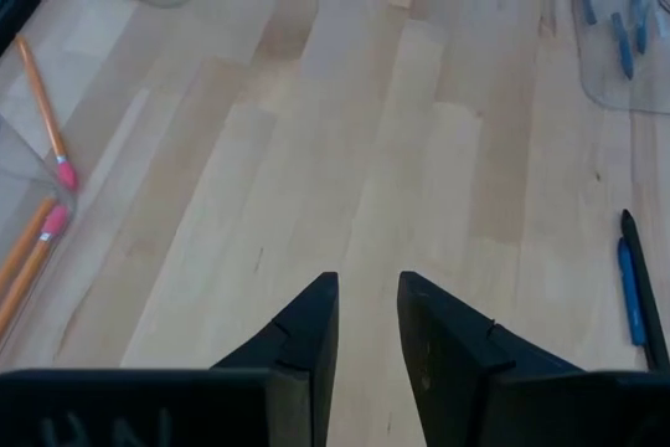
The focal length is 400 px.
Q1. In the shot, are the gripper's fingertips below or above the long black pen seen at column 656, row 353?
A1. above

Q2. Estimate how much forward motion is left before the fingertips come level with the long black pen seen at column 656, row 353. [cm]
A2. 15.7 cm

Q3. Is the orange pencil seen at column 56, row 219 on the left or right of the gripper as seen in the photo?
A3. left

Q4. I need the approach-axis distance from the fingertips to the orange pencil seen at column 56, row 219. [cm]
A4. 21.8 cm

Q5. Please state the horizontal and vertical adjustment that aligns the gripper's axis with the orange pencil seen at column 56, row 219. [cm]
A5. left by 24.1 cm / down by 5.2 cm

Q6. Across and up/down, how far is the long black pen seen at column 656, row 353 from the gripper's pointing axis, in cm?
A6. right by 23.8 cm / down by 13.9 cm

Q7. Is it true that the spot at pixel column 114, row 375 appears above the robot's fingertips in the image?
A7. no

